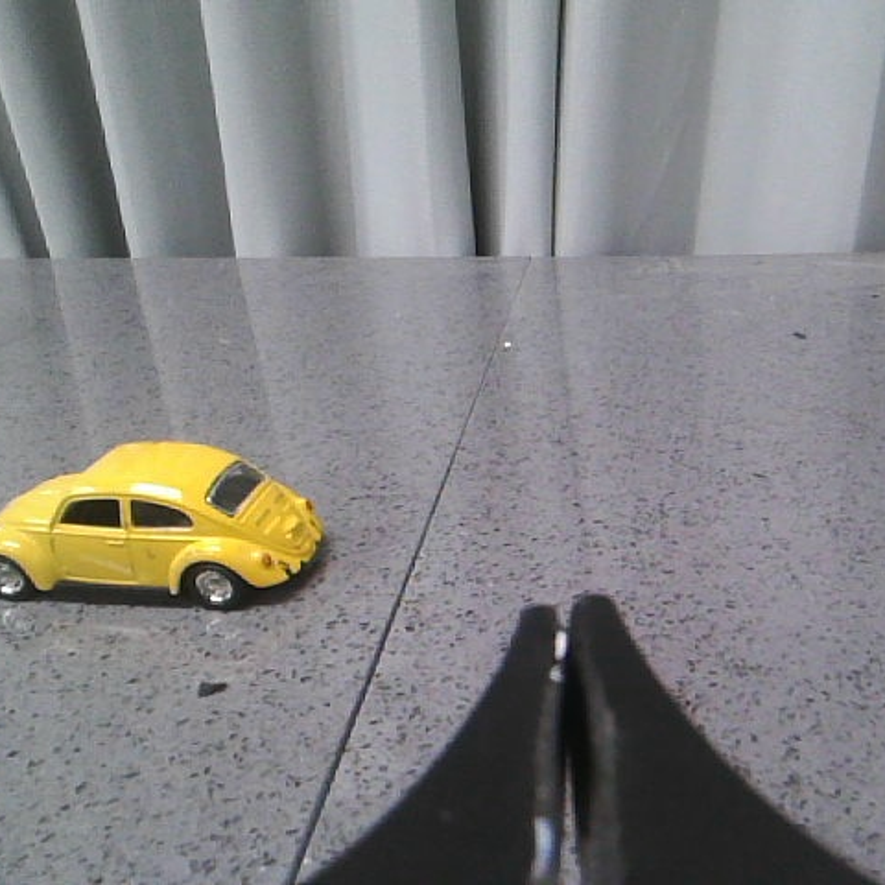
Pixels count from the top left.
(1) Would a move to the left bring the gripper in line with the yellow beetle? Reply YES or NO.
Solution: YES
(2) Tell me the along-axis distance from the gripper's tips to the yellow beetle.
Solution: 15.0 centimetres
